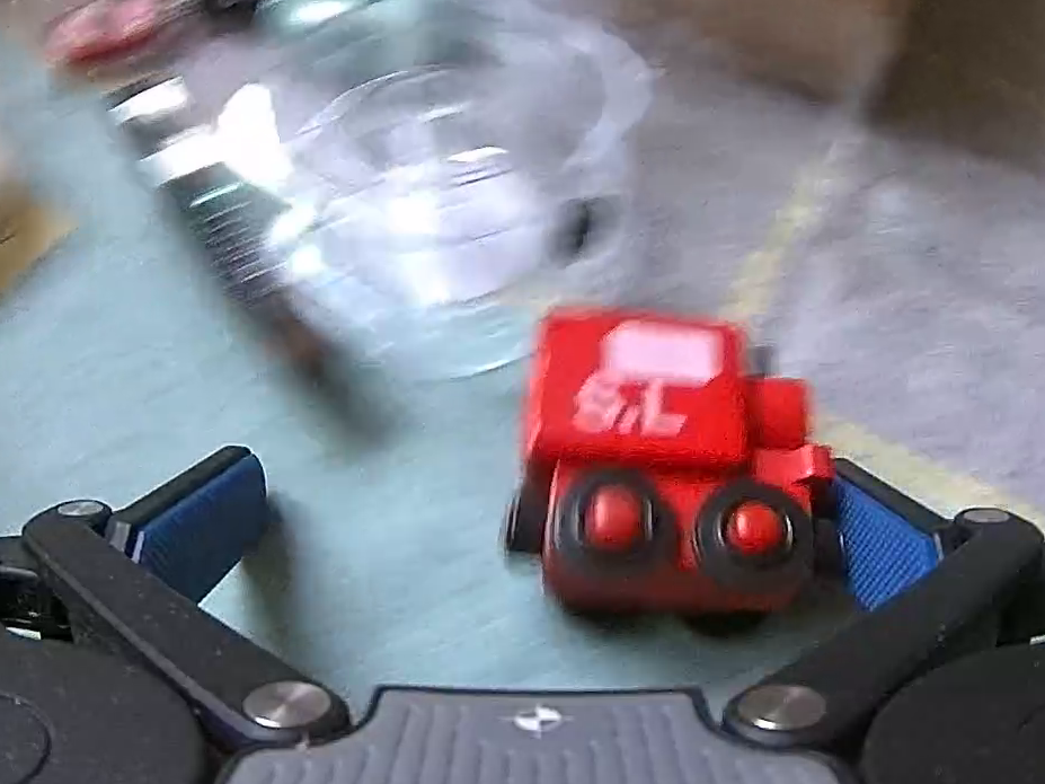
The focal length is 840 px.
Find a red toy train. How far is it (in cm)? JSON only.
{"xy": [675, 478], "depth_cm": 12.4}
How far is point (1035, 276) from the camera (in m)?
0.189
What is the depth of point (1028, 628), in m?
0.080
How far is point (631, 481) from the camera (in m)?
0.117
